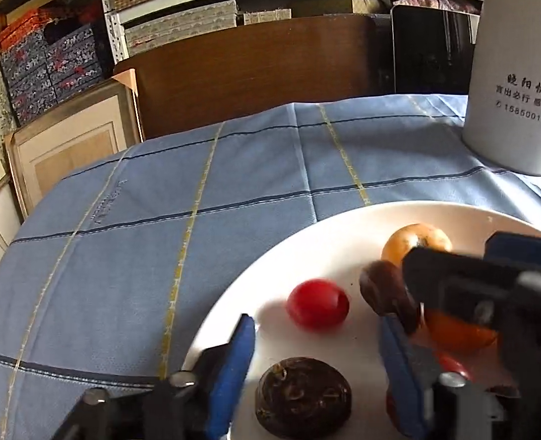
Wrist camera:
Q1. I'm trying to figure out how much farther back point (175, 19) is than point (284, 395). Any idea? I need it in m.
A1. 0.731 m

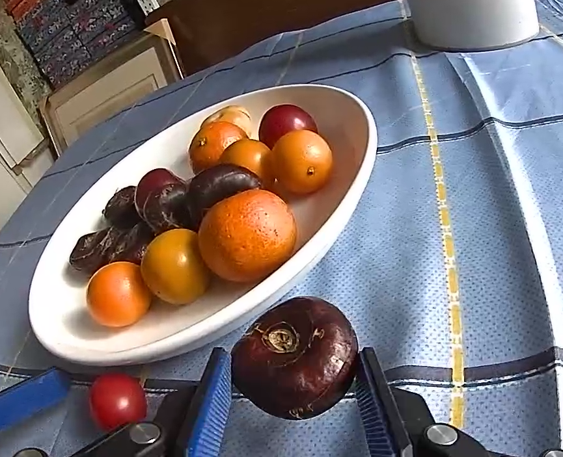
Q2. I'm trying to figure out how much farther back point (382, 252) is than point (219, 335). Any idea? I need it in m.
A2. 0.032 m

